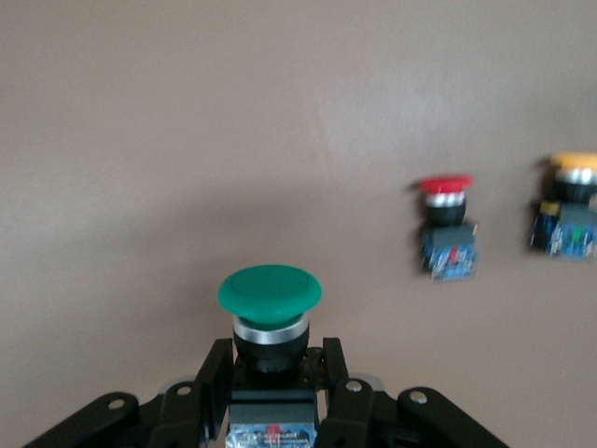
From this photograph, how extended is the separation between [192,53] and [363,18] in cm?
13.2

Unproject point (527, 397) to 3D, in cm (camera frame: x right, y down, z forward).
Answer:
(20.3, 15.3, 31.9)

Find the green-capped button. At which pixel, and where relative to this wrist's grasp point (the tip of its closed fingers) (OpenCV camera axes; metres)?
[270, 304], offset (0.000, -0.032, -0.036)

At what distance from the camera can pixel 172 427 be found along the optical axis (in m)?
0.092

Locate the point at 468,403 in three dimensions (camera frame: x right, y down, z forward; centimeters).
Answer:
(15.1, 16.0, 32.1)

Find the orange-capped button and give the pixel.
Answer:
(569, 214)

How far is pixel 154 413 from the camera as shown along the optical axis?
11.2 cm

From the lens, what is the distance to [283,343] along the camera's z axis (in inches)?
5.17

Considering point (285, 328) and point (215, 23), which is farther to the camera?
point (215, 23)

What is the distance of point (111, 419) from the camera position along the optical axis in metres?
0.100

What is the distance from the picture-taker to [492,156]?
0.934 ft

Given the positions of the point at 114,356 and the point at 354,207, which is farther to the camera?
the point at 114,356

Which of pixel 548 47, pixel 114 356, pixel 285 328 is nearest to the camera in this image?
pixel 285 328

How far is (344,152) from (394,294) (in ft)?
0.412

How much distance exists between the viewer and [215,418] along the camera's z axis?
0.125 metres

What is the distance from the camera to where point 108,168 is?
29.2 centimetres

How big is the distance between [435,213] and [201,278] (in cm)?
19.7

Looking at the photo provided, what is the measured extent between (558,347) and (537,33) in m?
0.258

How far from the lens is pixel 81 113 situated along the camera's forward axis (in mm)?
285

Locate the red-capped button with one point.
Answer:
[446, 230]
